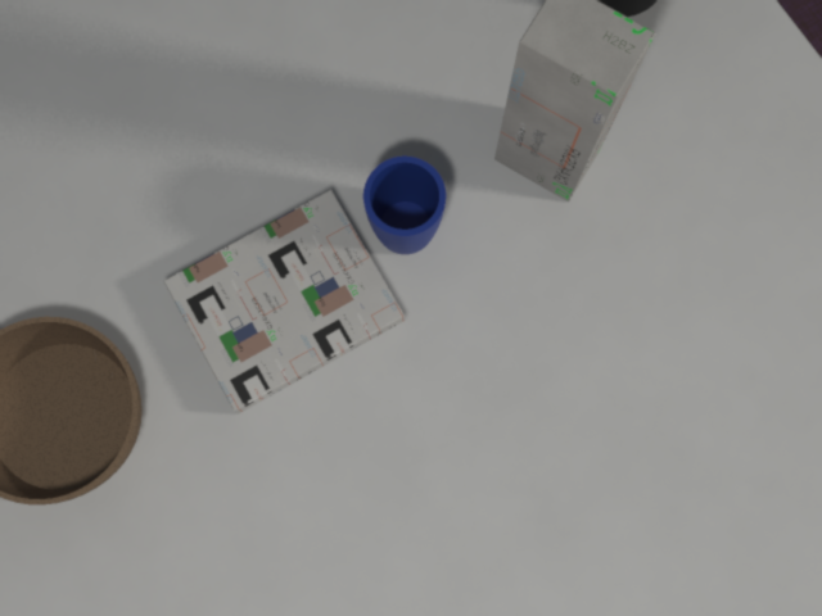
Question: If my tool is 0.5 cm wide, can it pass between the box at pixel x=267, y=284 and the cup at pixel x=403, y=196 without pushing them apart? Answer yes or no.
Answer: yes

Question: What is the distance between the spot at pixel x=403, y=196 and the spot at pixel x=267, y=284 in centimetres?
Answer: 10.4

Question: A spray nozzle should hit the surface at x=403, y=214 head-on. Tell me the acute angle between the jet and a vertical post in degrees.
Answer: 0

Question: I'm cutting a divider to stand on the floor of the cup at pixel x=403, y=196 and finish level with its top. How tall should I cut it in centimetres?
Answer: 6.5

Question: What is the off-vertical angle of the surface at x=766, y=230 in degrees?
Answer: 90

